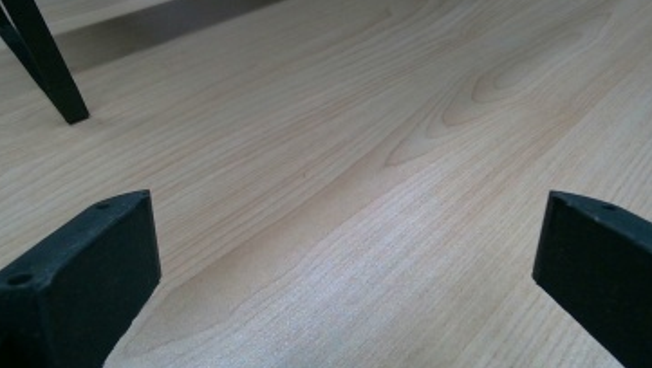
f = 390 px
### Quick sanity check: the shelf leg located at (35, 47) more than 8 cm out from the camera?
yes

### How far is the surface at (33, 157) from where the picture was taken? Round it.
around 15 cm

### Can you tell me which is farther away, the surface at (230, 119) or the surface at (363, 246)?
the surface at (230, 119)

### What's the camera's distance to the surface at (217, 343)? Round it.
around 10 cm

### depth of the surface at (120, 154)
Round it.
around 16 cm

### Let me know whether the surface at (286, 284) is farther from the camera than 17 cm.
no

